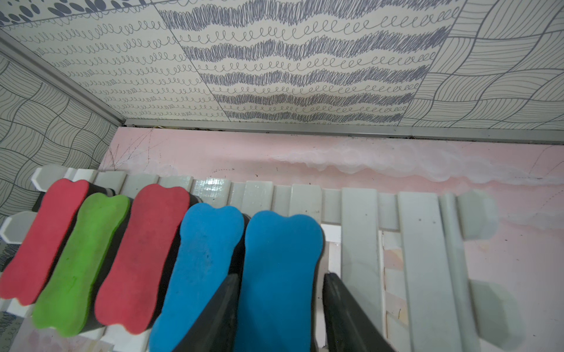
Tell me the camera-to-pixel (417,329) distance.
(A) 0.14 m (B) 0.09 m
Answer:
(B) 0.09 m
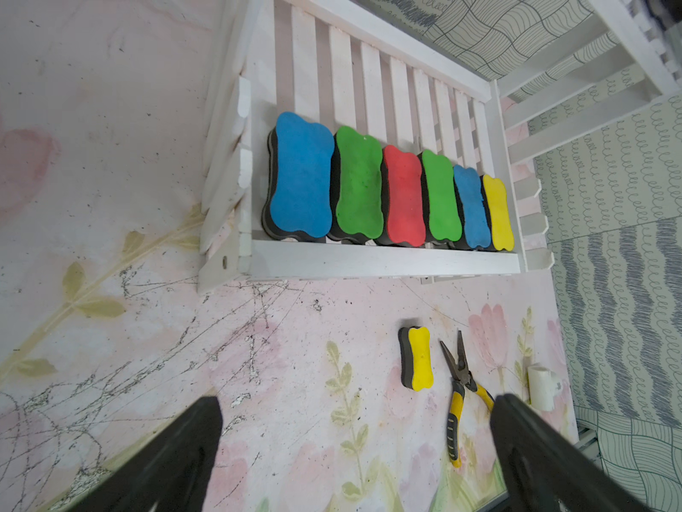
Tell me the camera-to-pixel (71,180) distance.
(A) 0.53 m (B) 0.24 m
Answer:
(B) 0.24 m
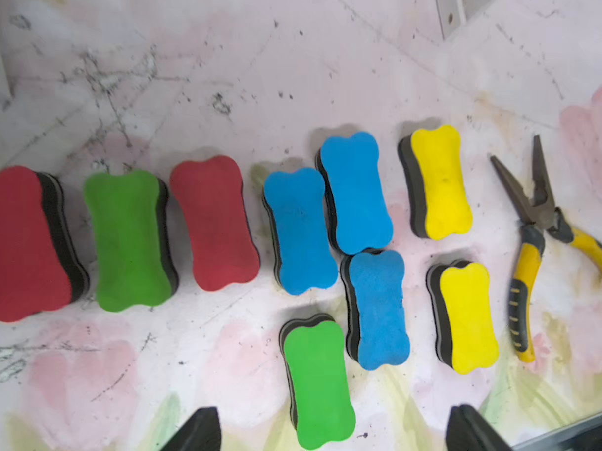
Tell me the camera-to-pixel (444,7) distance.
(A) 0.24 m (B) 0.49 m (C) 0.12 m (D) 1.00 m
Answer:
(A) 0.24 m
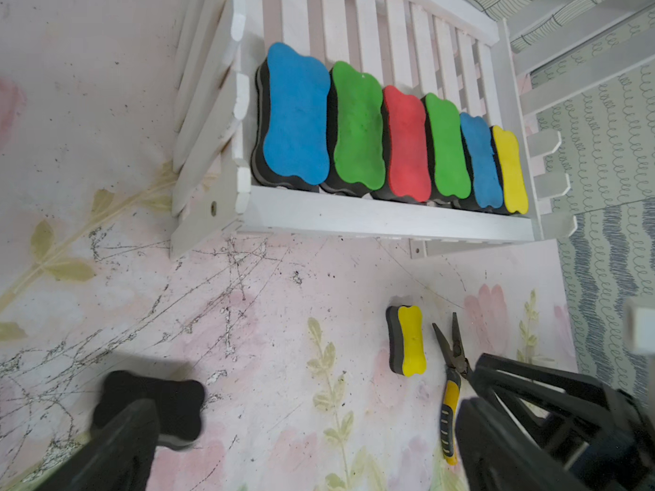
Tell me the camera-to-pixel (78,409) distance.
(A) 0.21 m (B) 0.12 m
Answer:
(A) 0.21 m
